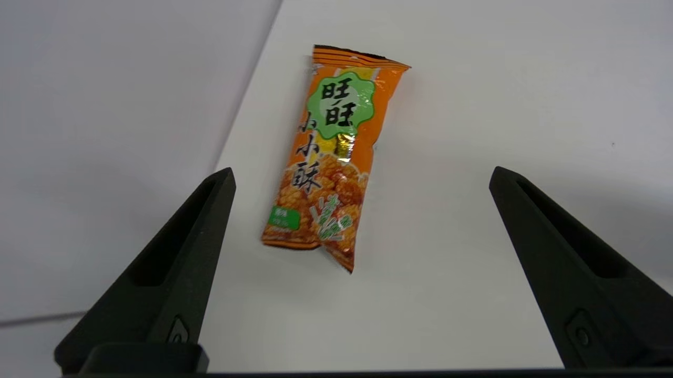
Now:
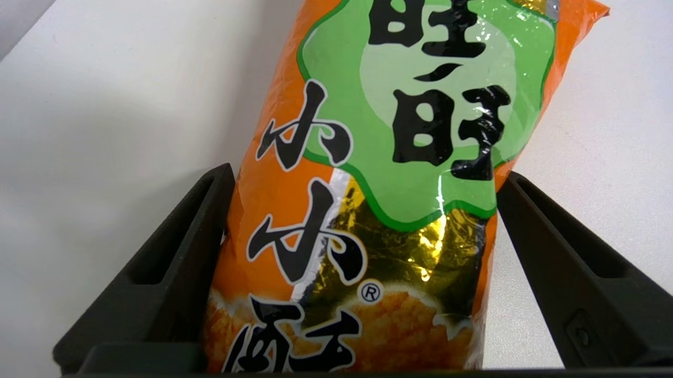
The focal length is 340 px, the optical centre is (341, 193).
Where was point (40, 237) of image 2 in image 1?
[255, 186]
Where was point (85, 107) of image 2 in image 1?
[258, 145]
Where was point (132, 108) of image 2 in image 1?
[271, 142]
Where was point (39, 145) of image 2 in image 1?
[248, 160]
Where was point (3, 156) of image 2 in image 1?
[240, 166]
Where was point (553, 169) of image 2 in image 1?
[417, 120]
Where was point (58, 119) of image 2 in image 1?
[251, 151]
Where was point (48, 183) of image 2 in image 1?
[253, 170]
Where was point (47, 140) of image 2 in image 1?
[250, 158]
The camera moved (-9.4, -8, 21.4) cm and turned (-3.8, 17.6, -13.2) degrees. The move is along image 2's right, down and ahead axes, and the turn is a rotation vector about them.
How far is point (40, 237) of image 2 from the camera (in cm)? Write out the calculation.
Match in image 1: (255, 186)
Lens distortion: small
Without the rotation = (255, 186) rotated by (3.8, -17.6, 13.2) degrees = (138, 125)
Shift in y = 125 - 237 = -112 px
Pixels from centre = 125 - 193 = -68 px
Depth = (focal length · move down - pixels from centre · move ahead) / shift = (340 · (-8) - (-68) · 21.4) / (-112) = (-2720 - (-1455.2)) / (-112) = -1264.8 / (-112) = 11.3 cm
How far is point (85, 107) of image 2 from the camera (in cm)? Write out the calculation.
Match in image 1: (258, 145)
Lens distortion: small
Without the rotation = (258, 145) rotated by (3.8, -17.6, 13.2) degrees = (152, 80)
Shift in x = 152 - 85 = 67 px
Pixels from centre = 152 - 341 = -189 px
Depth = (focal length · move right - pixels from centre · move ahead) / shift = (340 · (-9.4) - (-189) · 21.4) / 67 = (-3196 - (-4044.6)) / 67 = 848.6 / 67 = 12.7 cm
